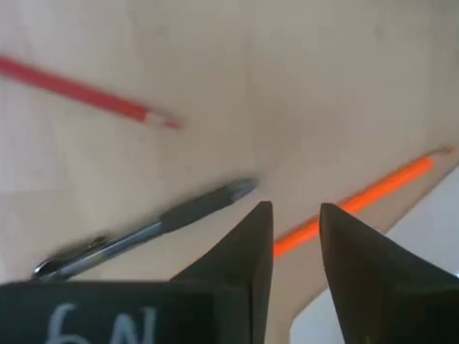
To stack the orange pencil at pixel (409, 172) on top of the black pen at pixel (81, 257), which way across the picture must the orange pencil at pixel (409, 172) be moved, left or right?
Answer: Left.
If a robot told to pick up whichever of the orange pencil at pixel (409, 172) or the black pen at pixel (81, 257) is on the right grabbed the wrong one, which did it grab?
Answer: The black pen.
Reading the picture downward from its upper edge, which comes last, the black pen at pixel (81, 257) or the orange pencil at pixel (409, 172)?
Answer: The black pen.
